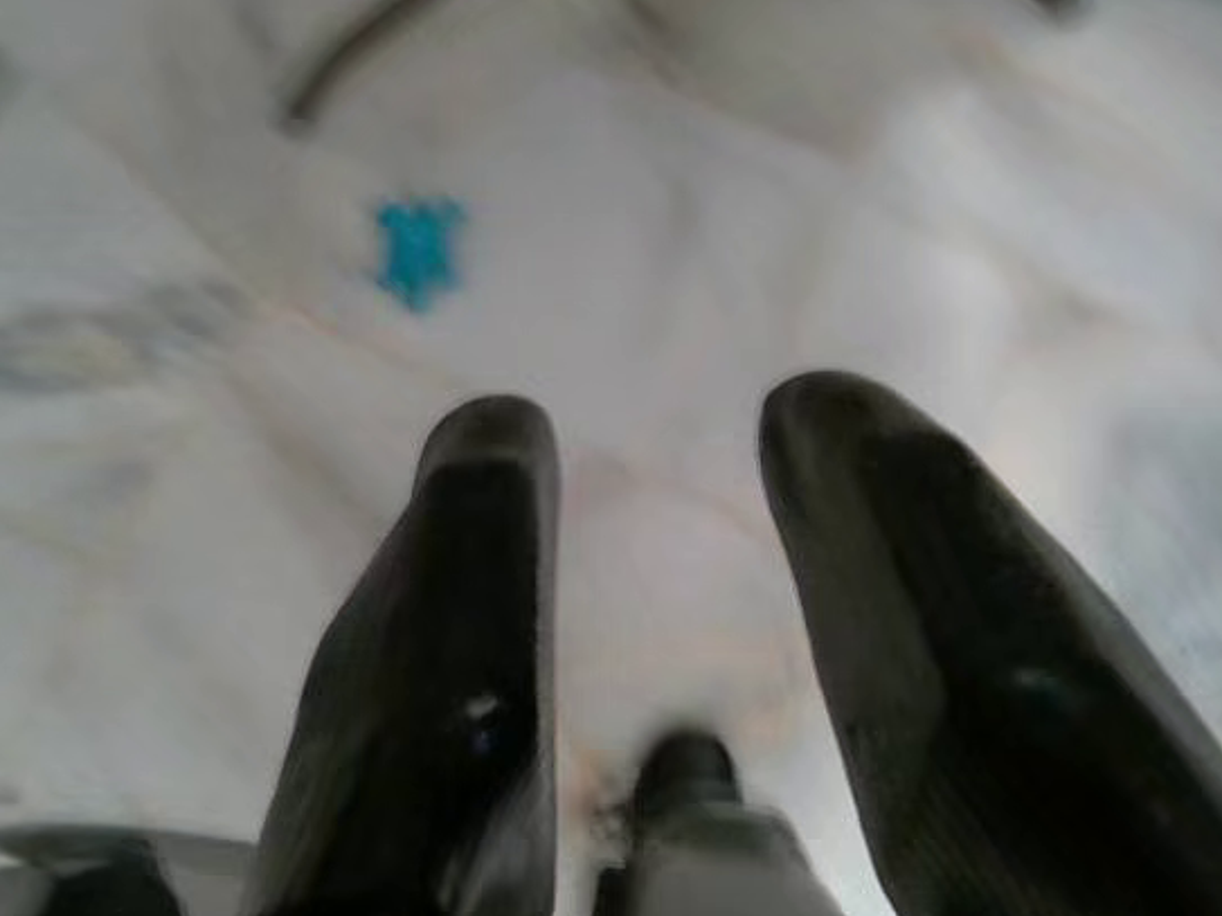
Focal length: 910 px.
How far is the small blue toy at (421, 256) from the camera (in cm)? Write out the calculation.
Real size: about 5.5 cm
Opposite edges: (385, 256), (455, 256)
Size in pixels = 455 - 385 = 70 px
Distance from the camera = focal length * real size / size in pixels = 910 * 5.5 / 70 = 71.5 cm
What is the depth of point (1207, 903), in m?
0.098
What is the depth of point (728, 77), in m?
0.780
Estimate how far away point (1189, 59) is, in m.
0.724
